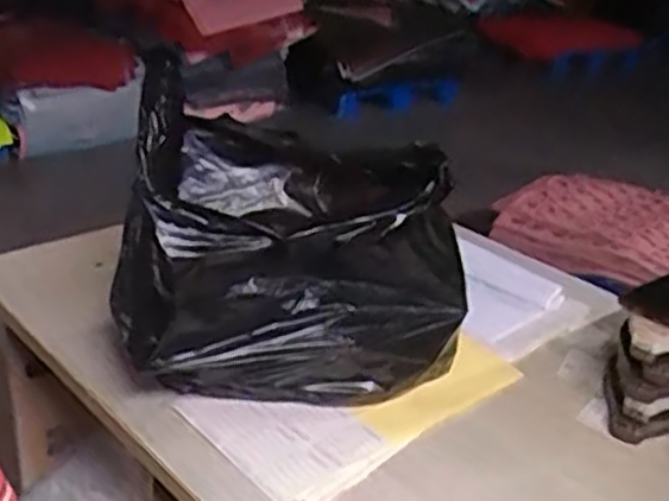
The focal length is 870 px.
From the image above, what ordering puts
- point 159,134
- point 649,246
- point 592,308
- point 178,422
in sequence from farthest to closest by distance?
point 649,246, point 592,308, point 178,422, point 159,134

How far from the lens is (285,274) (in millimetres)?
859

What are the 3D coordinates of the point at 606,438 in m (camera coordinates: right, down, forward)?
(0.281, 0.195, 0.902)

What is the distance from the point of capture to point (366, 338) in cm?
88.1

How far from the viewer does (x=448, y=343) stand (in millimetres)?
941

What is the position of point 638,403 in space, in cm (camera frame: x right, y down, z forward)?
(31.1, 15.6, 89.3)

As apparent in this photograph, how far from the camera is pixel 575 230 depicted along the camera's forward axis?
9.261ft

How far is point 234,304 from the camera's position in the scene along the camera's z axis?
0.83 m

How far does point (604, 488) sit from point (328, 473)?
262 millimetres

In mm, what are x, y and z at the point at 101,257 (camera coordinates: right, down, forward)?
(-313, 9, 1159)

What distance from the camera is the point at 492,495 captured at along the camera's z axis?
0.81 meters

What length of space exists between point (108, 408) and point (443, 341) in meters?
0.36

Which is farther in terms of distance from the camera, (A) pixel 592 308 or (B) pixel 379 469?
(A) pixel 592 308

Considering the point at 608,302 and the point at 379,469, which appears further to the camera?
the point at 608,302

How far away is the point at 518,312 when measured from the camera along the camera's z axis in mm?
1152

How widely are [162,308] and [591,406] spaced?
1.594 ft

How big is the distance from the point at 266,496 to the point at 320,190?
0.34 meters

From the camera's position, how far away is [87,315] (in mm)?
1126

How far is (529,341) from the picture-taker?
110.1 cm

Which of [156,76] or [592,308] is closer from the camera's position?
[156,76]

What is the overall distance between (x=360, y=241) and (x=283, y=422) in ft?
0.65

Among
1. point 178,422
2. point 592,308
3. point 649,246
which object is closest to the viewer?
point 178,422

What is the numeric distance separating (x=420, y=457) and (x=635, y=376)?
9.22 inches
